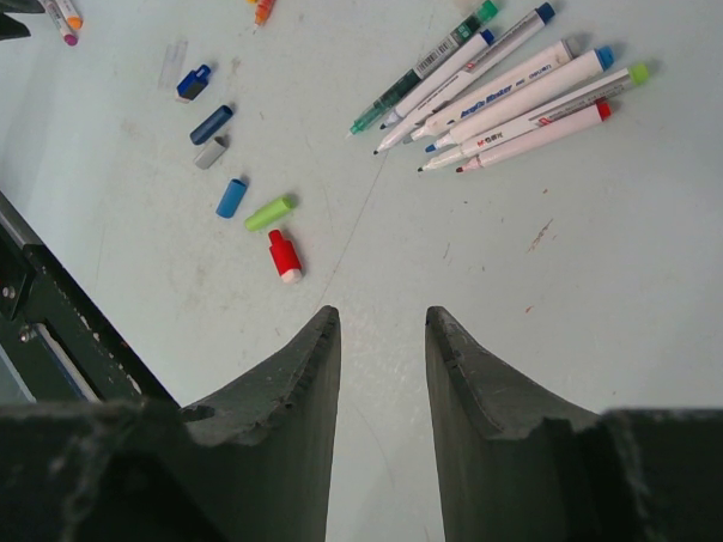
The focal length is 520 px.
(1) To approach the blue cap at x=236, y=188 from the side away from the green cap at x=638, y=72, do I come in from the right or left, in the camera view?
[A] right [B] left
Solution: [B]
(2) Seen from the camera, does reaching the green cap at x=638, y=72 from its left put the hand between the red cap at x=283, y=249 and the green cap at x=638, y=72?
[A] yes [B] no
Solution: [A]
